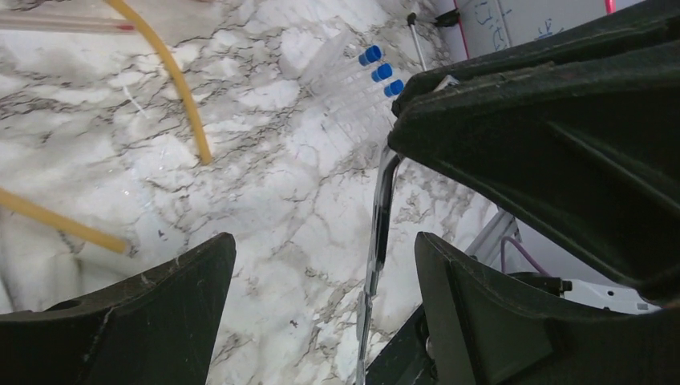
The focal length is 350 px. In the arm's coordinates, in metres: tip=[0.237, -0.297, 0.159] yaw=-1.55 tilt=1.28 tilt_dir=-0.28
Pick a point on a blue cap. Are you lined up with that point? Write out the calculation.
Blue cap: pixel (381, 74)
Spot straight below the gripper: (326, 240)
Offset right in the picture ≈ 0.118 m
Offset up in the picture ≈ 0.171 m
Picture right, in the arm's axes = (cos(yaw), sin(yaw)) = (cos(-1.55), sin(-1.55)) = (0.021, -1.000)
Picture up, in the arm's axes = (-sin(yaw), cos(yaw)) = (1.000, 0.021)
Move = offset right * picture right + offset up * picture up = 0.118 * (0.021, -1.000) + 0.171 * (1.000, 0.021) = (0.173, -0.114) m
New position = tip + move = (0.237, -0.297) + (0.173, -0.114) = (0.410, -0.411) m
Length of the move = sqrt(0.173^2 + (-0.114)^2) = 0.207 m
Lined up (within 0.02 m)? 0.207 >= 0.02, so no
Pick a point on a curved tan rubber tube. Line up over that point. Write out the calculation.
Curved tan rubber tube: pixel (156, 42)
Spot straight below the gripper: (326, 240)
Offset right in the picture ≈ -0.047 m
Offset up in the picture ≈ 0.154 m
Picture right, in the arm's axes = (cos(yaw), sin(yaw)) = (cos(-1.55), sin(-1.55)) = (0.021, -1.000)
Picture up, in the arm's axes = (-sin(yaw), cos(yaw)) = (1.000, 0.021)
Move = offset right * picture right + offset up * picture up = -0.047 * (0.021, -1.000) + 0.154 * (1.000, 0.021) = (0.153, 0.050) m
New position = tip + move = (0.237, -0.297) + (0.153, 0.050) = (0.390, -0.247) m
Length of the move = sqrt(0.153^2 + 0.050^2) = 0.161 m
Lined up already (within 0.02 m)? 0.161 >= 0.02, so no
